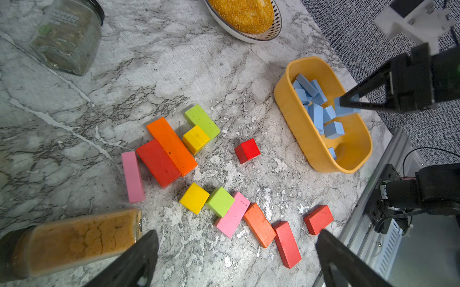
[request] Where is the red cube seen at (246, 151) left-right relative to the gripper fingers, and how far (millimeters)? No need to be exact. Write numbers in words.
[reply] right by twenty millimetres
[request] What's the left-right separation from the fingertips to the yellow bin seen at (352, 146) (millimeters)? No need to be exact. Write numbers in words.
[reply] right by two hundred seventy-nine millimetres
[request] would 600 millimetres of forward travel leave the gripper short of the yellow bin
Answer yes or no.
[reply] no
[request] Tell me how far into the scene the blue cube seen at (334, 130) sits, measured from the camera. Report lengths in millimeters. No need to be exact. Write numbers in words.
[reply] three hundred sixty-nine millimetres
